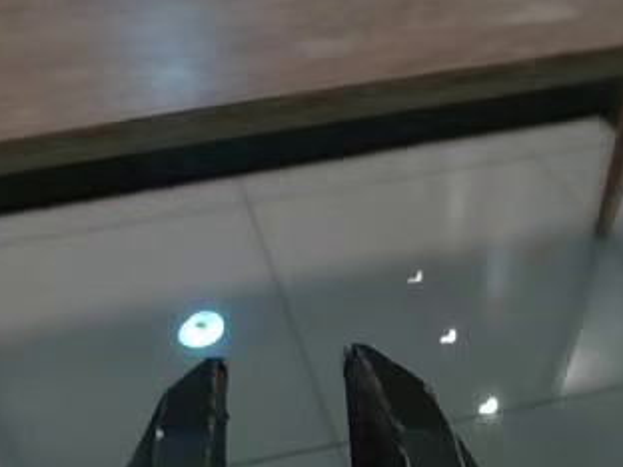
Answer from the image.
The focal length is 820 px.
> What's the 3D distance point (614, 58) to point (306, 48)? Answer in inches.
Approximately 5.1 inches
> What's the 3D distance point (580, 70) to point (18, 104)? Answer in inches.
Approximately 9.2 inches
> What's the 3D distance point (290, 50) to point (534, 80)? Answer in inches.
Approximately 4.1 inches
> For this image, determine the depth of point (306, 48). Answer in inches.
Approximately 14.1 inches
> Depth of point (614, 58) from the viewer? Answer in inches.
Approximately 14.4 inches
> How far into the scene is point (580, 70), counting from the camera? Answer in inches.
Approximately 14.3 inches
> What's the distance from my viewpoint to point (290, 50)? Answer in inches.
Approximately 14.0 inches
